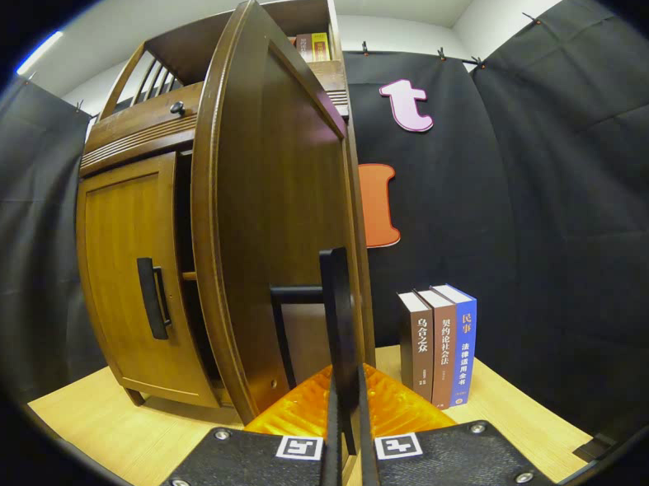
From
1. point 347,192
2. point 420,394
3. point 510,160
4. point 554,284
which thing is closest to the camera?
point 347,192

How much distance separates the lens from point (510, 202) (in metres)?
0.81

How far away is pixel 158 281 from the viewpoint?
0.38 m

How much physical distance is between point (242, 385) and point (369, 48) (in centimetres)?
145.3

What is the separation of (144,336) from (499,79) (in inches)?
60.00

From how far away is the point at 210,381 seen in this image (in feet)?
1.30

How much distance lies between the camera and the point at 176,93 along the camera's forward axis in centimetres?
37.3

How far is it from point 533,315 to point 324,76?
1.03 metres

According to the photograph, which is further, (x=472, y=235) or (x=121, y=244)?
(x=472, y=235)

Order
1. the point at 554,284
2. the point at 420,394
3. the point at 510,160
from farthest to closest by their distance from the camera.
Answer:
the point at 510,160
the point at 554,284
the point at 420,394

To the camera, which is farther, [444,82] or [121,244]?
[444,82]

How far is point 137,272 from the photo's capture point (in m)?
0.38

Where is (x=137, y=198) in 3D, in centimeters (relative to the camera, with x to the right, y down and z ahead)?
(-33.3, -8.9, 37.5)

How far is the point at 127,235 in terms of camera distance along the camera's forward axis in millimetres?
376

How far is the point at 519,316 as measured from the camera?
759 millimetres

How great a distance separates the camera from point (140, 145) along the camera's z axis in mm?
366

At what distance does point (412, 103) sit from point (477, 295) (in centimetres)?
88.1

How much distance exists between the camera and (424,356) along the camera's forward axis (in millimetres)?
404

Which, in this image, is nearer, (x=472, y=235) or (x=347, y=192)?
(x=347, y=192)

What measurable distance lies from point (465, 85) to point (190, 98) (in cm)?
112.3

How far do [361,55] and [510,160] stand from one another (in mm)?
846

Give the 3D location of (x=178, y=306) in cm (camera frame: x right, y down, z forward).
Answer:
(-24.5, 11.9, 38.1)

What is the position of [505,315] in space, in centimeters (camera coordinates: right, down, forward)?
(67.9, 31.5, 78.8)
